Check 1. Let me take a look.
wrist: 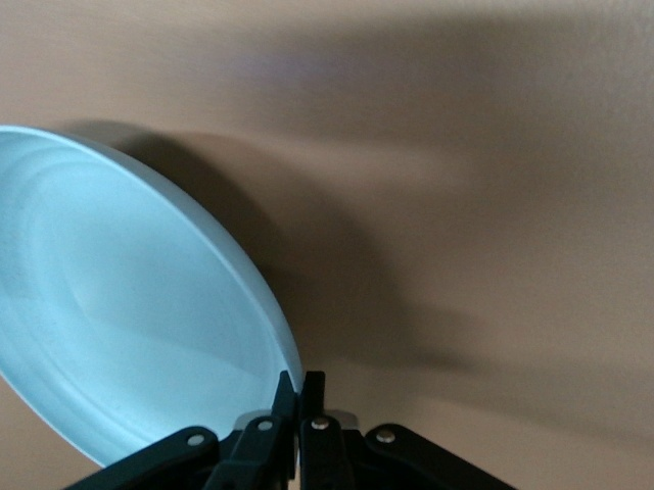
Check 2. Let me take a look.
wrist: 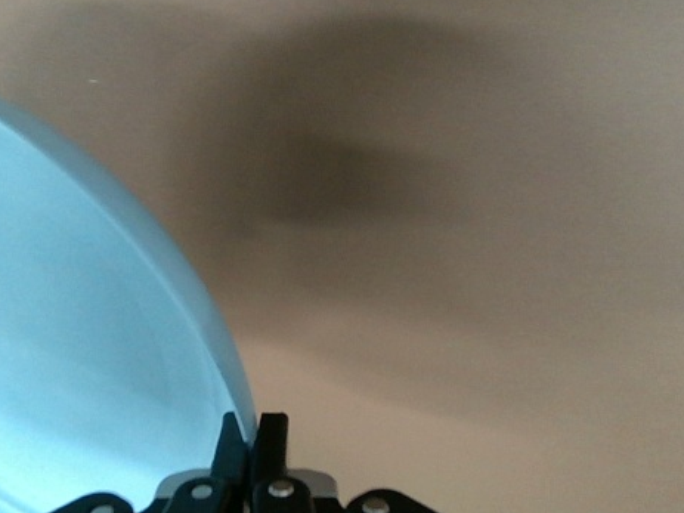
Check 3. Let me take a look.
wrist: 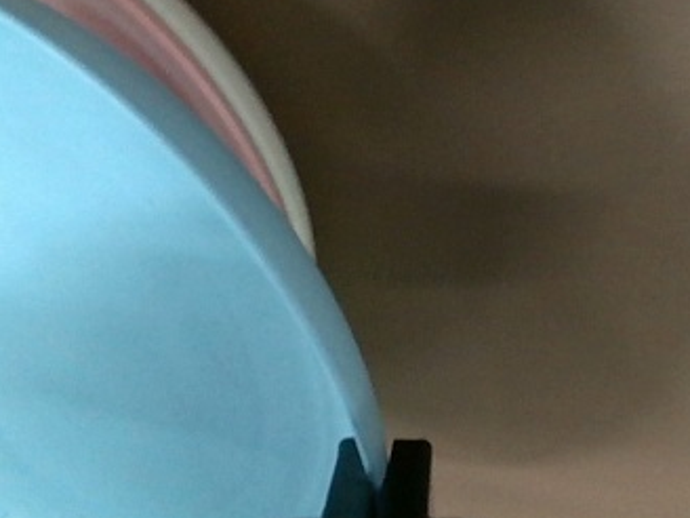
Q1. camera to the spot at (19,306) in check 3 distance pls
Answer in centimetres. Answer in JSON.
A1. {"estimate_cm": 21.1}

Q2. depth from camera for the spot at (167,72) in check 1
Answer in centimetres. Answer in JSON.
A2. {"estimate_cm": 15.6}

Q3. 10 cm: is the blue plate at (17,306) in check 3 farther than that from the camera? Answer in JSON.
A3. {"estimate": true}

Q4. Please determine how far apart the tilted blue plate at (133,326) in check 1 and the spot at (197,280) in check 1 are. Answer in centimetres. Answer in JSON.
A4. {"estimate_cm": 5.9}

